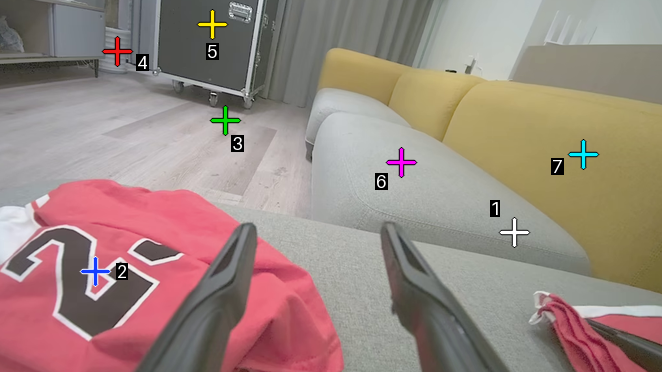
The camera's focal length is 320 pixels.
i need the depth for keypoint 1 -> 0.64 meters
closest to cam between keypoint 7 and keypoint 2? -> keypoint 2
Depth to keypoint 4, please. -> 2.56 meters
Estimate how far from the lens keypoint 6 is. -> 0.83 meters
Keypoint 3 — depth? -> 2.16 meters
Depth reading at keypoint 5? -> 2.24 meters
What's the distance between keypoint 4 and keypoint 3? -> 1.30 meters
